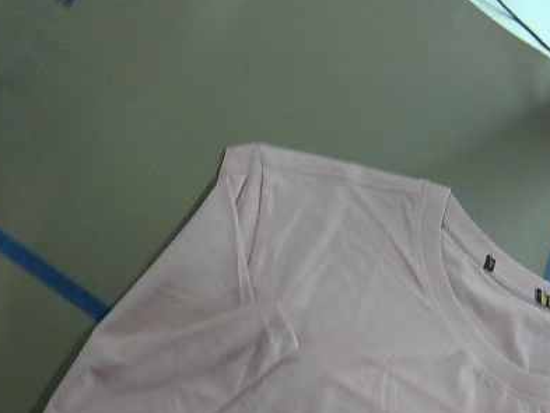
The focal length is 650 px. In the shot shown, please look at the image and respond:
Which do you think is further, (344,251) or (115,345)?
(344,251)

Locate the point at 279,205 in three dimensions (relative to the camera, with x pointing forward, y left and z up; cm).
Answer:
(41.7, -0.3, 0.1)

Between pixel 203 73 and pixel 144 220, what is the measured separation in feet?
0.360

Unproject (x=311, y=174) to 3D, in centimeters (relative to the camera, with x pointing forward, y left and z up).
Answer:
(43.4, -2.4, 2.2)

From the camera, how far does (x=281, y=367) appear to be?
386mm

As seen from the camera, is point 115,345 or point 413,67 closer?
point 115,345

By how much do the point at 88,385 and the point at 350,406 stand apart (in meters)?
0.155

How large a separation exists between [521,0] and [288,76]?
431 millimetres

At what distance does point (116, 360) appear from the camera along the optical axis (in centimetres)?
34.9

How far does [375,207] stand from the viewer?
44.6 centimetres

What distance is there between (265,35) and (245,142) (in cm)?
8.5

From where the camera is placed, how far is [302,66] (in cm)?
45.8

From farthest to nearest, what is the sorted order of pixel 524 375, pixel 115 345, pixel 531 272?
pixel 531 272, pixel 524 375, pixel 115 345

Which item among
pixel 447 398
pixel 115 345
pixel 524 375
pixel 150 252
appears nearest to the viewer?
pixel 115 345

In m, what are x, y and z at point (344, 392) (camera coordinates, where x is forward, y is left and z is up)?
(0.398, -0.042, -0.111)

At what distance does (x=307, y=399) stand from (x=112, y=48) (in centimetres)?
24.5

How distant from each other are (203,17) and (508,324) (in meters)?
0.299

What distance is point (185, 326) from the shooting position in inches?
14.52

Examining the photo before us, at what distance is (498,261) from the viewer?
1.563 ft

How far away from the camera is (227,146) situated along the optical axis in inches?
16.35

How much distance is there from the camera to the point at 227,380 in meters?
0.371

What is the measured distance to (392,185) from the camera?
45.8 centimetres

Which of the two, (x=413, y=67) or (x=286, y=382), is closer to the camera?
(x=286, y=382)
